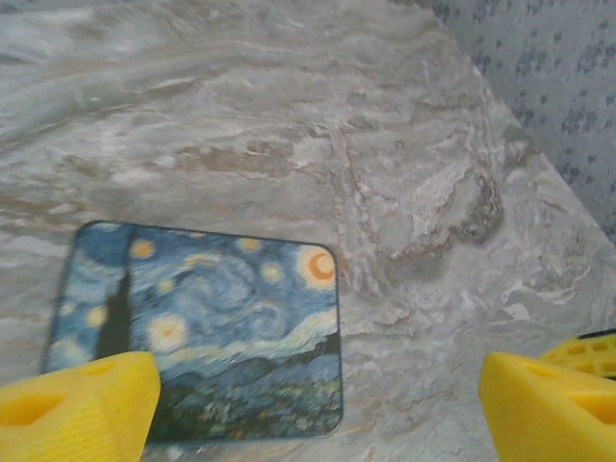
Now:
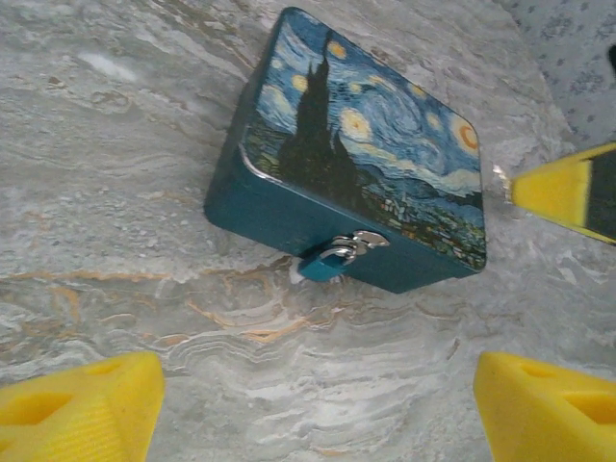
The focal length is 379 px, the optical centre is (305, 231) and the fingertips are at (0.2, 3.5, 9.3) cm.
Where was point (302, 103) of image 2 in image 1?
[99, 340]
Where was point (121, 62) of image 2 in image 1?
out of view
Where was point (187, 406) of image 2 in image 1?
out of view
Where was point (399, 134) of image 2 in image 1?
[224, 314]
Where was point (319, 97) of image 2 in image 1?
[119, 322]
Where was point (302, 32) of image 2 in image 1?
[98, 250]
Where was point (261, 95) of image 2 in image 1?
[48, 359]
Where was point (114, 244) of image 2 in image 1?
out of view
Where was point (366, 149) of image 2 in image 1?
[179, 357]
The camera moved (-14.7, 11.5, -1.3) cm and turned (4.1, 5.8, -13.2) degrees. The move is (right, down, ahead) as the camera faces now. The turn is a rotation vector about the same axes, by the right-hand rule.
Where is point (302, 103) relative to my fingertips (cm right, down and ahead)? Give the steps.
Same point in image 1: (99, 340)
Lens distortion: small
Without the rotation = (99, 340) rotated by (-4.1, -5.8, 13.2) degrees = (17, 319)
Shift in x = 17 - 302 = -285 px
Pixels from centre = 17 - 305 = -288 px
Depth = (focal length * move right - pixels from centre * move ahead) / shift = (379 * (-14.7) - (-288) * (-1.3)) / (-285) = (-5571.3 - 374.4) / (-285) = -5945.7 / (-285) = 20.9 cm
Right of the camera = (x - centre x) * depth / focal length = (302 - 305) * 20.9 / 379 = -0.2 cm
Down from the camera = (y - centre y) * depth / focal length = (103 - 231) * 20.9 / 379 = -7.1 cm
Offset = (right, down, depth) - fingertips = (-0.2, -7.1, 20.9) - (0.2, 3.5, 9.3) = (-0.4, -10.6, 11.6) cm
Would closing now pinch that exact spot? no
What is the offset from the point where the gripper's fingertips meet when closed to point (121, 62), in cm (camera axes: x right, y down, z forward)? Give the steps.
Same point in image 1: out of view, so can't triangulate
Depth by eye: about 23.8 cm
Right of the camera: about -11.7 cm
Down from the camera: about -10.7 cm
Offset = (right, down, depth) - fingertips = (-11.7, -10.7, 23.8) - (0.2, 3.5, 9.3) = (-11.9, -14.2, 14.5) cm
Would closing now pinch that exact spot? no
